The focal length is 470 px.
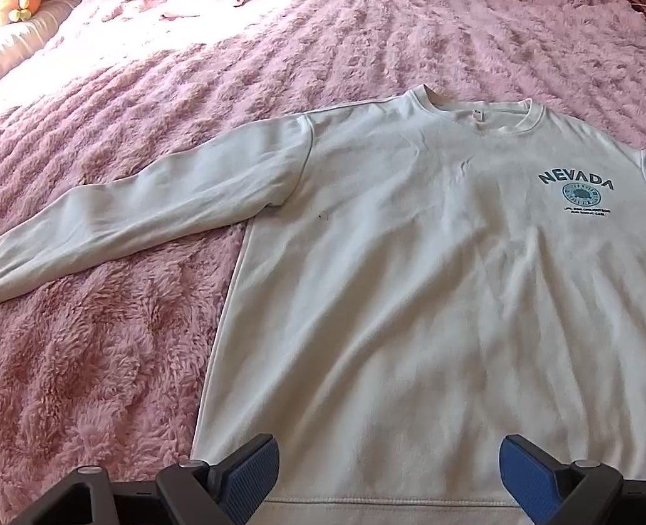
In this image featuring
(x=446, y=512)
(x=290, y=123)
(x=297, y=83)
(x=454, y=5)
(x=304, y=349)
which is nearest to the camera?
(x=446, y=512)

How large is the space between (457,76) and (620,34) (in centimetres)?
81.1

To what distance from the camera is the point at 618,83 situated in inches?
31.63

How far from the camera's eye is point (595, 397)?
0.984ft

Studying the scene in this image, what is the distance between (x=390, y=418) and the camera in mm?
305

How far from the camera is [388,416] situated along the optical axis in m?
0.30

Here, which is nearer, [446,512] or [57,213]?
[446,512]

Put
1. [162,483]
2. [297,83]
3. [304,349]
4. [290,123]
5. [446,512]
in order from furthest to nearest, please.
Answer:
1. [297,83]
2. [290,123]
3. [304,349]
4. [446,512]
5. [162,483]

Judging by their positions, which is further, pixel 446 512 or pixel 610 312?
pixel 610 312

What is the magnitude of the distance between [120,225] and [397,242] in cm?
29.8

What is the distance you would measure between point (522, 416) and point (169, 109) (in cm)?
65.4

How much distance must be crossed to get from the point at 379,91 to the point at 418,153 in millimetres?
218

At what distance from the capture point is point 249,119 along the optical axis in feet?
2.09

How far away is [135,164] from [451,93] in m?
0.48

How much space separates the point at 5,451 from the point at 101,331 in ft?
0.46

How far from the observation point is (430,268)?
0.40m

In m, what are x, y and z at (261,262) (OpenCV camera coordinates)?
(-0.056, -0.001, 0.429)

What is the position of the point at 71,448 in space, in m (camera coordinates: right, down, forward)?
(-0.199, 0.132, 0.303)

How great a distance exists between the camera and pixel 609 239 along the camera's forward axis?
0.43 metres

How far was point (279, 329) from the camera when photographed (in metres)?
0.37

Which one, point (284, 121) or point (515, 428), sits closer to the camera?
point (515, 428)

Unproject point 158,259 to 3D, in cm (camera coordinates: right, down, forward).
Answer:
(-16.5, -0.7, 45.3)

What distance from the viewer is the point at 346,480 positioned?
0.912 ft
